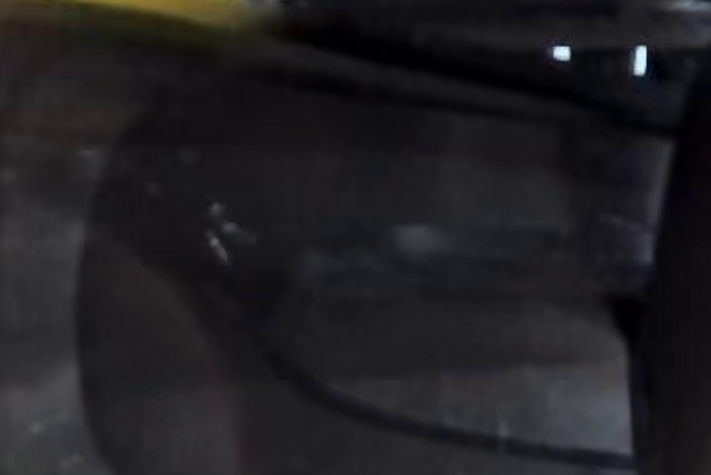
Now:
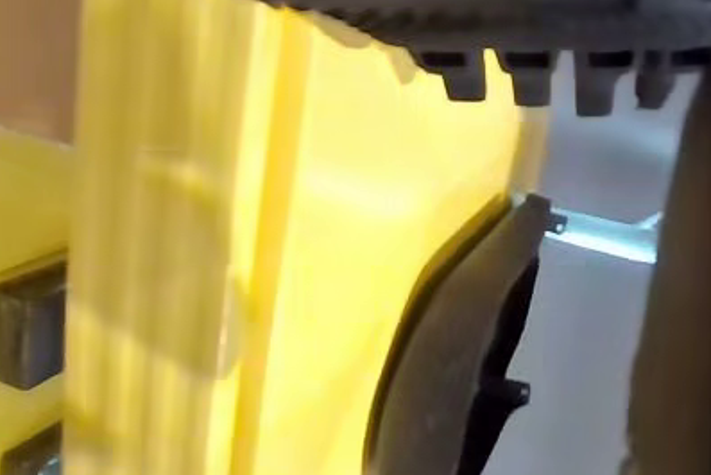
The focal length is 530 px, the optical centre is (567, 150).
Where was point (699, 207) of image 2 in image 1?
on the gripper
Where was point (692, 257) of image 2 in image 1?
on the gripper
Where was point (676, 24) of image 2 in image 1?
on the gripper
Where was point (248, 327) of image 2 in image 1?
out of view
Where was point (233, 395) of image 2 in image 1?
out of view
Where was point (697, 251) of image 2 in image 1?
on the gripper
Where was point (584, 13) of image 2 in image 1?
on the gripper
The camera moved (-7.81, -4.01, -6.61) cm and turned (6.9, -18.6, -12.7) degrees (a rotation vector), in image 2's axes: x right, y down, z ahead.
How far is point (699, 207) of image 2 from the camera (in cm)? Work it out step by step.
Match in image 1: it moves with the camera, so can't triangulate
Depth ≈ 6.5 cm
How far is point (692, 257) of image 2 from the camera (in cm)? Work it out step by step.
Match in image 1: it moves with the camera, so can't triangulate
Depth ≈ 6.6 cm
